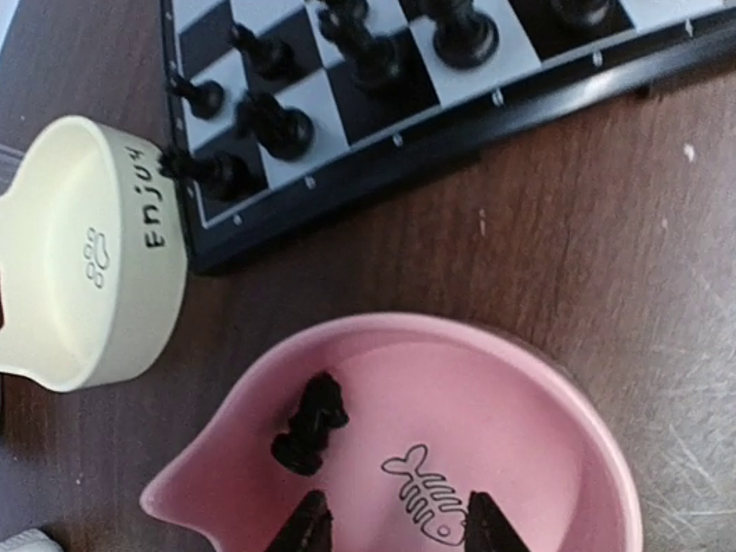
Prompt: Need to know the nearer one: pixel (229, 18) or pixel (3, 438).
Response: Pixel (229, 18).

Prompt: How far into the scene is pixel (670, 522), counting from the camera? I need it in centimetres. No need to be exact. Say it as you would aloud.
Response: Eleven centimetres.

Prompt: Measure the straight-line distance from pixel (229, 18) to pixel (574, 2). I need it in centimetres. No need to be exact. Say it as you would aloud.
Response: Thirteen centimetres.

